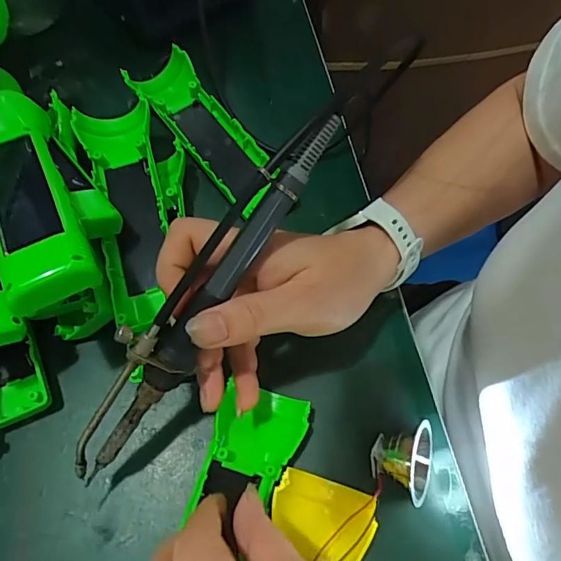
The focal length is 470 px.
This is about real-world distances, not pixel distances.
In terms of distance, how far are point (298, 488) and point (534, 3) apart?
787 mm

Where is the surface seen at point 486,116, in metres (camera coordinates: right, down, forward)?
(0.143, -0.114, 0.325)

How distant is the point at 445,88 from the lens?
75.4cm

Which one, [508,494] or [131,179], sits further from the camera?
[131,179]

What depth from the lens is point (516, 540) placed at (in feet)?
0.68

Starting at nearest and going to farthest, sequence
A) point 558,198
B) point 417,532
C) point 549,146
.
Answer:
point 558,198, point 417,532, point 549,146

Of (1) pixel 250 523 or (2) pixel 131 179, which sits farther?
(2) pixel 131 179

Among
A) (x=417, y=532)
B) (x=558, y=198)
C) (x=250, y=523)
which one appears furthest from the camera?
(x=417, y=532)

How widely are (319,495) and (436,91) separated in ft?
2.27

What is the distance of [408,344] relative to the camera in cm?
31.1

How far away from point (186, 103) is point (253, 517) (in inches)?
11.83

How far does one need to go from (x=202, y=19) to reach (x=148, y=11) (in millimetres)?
44

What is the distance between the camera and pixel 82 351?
29.8cm

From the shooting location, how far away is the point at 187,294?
223 mm

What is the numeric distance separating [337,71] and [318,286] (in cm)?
54.9

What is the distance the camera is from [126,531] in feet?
0.84

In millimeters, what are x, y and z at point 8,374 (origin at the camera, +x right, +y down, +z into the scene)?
(-165, 57, 285)

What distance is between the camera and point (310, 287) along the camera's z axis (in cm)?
22.5

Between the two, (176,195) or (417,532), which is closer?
(417,532)

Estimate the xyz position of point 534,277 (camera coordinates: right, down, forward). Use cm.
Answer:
(12.5, -0.2, 23.1)

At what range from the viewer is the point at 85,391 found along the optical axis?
0.29m

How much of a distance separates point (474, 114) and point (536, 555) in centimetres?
27.3

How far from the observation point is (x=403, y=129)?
81.7cm
